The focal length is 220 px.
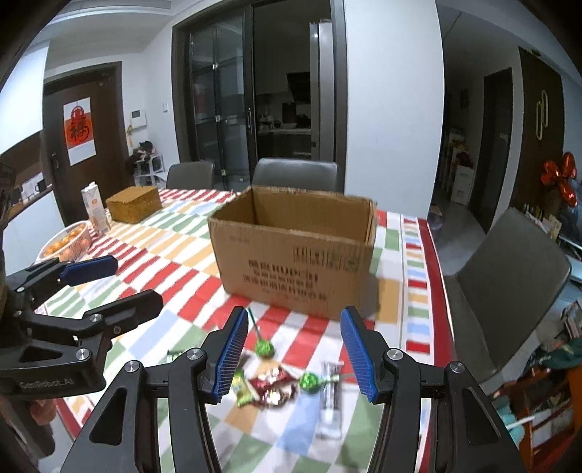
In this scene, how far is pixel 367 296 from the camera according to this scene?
0.37m

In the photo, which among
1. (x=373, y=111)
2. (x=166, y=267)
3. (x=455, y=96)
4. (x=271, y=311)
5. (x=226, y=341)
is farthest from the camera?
(x=455, y=96)

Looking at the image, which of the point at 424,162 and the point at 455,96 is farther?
the point at 455,96

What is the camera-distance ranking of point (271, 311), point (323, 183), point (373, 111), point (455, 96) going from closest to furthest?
1. point (271, 311)
2. point (323, 183)
3. point (373, 111)
4. point (455, 96)

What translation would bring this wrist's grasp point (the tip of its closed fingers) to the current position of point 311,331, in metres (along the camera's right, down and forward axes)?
(0.025, 0.084, 0.188)

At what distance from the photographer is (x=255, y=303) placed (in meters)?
0.36

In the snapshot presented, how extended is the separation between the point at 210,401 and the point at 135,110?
2.69m

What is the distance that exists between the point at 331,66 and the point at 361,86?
294mm

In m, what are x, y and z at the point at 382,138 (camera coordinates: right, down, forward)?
(0.528, -0.675, 1.154)

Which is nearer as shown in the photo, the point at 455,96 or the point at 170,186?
the point at 170,186

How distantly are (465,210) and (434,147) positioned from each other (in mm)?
2239

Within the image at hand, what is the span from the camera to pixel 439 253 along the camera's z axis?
1.70 metres

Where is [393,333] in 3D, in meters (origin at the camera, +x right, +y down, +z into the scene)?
(0.151, 0.127, 0.302)

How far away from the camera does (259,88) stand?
10.125ft

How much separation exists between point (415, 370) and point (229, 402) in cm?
24.8

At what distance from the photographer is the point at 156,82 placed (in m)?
1.42

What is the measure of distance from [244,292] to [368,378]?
31.3 centimetres

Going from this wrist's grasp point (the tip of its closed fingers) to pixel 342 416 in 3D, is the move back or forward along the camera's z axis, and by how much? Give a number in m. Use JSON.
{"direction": "forward", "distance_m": 0.077}

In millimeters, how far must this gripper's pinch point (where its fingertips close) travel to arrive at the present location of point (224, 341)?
53

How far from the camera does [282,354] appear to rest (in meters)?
0.29

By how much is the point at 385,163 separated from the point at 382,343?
138.8 centimetres

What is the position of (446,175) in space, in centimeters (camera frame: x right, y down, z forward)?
(254.9, -125.9, 297.2)

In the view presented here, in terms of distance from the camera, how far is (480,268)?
1.837 feet

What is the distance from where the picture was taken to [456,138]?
2.65m

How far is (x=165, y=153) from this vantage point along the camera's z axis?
1.86 m

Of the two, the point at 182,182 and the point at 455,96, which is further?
the point at 455,96

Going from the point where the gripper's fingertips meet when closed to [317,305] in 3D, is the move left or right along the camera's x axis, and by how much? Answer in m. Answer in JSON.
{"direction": "right", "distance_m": 0.033}
